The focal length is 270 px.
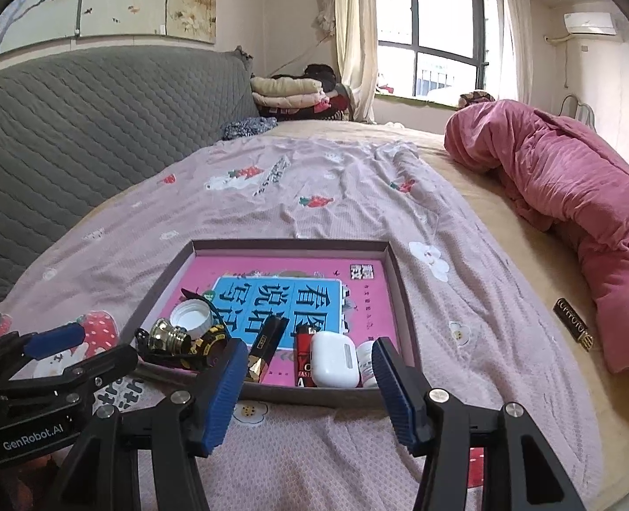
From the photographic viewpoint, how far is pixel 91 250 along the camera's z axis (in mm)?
415

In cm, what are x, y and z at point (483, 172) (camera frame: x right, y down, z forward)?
(61.6, -31.2, 81.5)

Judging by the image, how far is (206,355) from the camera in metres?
0.214

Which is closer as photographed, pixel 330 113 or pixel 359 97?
pixel 330 113

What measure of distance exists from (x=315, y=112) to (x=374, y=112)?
1.118 m

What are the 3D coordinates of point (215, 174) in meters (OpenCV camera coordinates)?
(-0.287, -0.239, 0.727)

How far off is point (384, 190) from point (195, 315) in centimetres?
50.9

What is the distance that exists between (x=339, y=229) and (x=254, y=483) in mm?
403

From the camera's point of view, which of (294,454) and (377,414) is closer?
(294,454)

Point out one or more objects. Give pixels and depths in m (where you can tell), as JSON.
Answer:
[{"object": "white earbud case", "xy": [334, 360], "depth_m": 0.218}, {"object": "shallow box tray", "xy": [396, 274], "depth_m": 0.326}, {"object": "small black label", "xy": [574, 329]}]

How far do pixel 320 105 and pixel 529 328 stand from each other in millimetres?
1904

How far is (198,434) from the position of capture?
59 mm

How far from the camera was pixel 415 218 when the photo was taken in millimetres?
512

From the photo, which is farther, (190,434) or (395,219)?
(395,219)

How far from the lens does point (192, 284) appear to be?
1.148 ft

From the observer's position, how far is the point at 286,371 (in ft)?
0.783

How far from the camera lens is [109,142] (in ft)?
2.061

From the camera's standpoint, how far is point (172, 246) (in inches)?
17.02
